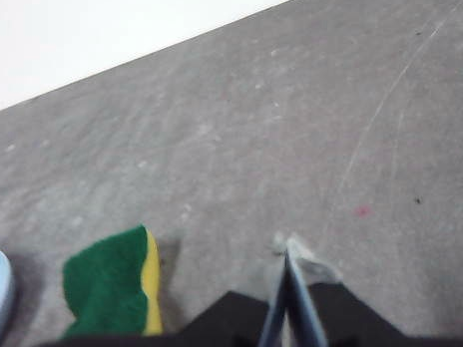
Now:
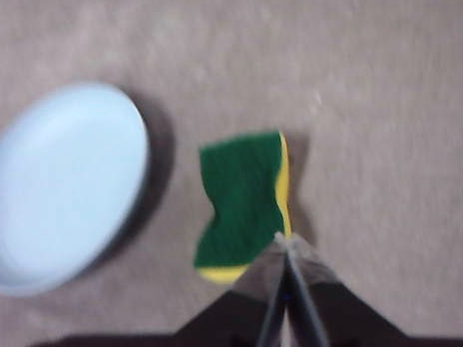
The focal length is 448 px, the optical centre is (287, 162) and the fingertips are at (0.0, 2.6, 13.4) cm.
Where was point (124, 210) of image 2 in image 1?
out of view
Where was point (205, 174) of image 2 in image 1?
[66, 284]
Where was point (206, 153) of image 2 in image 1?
[68, 262]
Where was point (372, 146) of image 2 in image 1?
[237, 227]
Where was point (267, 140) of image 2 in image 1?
[132, 233]
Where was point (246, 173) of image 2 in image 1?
[109, 266]
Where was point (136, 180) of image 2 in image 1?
out of view
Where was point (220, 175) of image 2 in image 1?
[81, 277]
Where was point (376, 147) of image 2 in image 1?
[241, 227]
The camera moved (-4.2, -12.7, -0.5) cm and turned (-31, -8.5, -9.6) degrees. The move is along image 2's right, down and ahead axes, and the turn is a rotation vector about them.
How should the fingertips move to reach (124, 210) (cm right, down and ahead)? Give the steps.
In image 1: out of view, so can't triangulate
Depth by eye ≈ 36.0 cm
Right of the camera = (x - centre x) × depth / focal length = (124 - 287) × 36.0 / 448 = -13.1 cm
Down from the camera = (y - centre y) × depth / focal length = (210 - 162) × 36.0 / 448 = 3.9 cm
Offset = (right, down, depth) - fingertips = (-13.1, 3.9, 36.0) - (0.0, 2.6, 13.4) = (-13.1, 1.3, 22.6) cm
Between the fingers? no
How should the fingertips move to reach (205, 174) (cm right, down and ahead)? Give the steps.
In image 1: (66, 284)
Lens distortion: small
Corrected for the turn = (66, 284) rotated by (31, 8.5, 9.6) degrees = (145, 4)
Disparity in y = 4 - 174 = -170 px
Pixels from centre = 4 - 162 = -158 px
Depth = (focal length × move down - pixels from centre × move ahead) / disparity = (448 × (-12.7) - (-158) × (-0.5)) / (-170) = (-5689.6 - 79) / (-170) = -5768.6 / (-170) = 33.9 cm
Right of the camera = (x - centre x) × depth / focal length = (205 - 287) × 33.9 / 448 = -6.2 cm
Down from the camera = (y - centre y) × depth / focal length = (174 - 162) × 33.9 / 448 = 0.9 cm
Offset = (right, down, depth) - fingertips = (-6.2, 0.9, 33.9) - (0.0, 2.6, 13.4) = (-6.2, -1.7, 20.5) cm
Between the fingers? no
